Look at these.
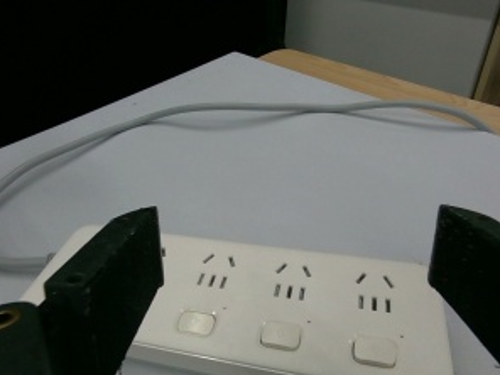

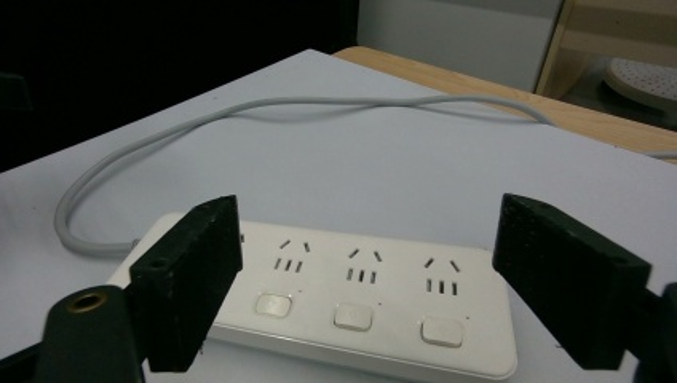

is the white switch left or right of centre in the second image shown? Right
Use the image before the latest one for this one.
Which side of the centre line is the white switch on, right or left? Right
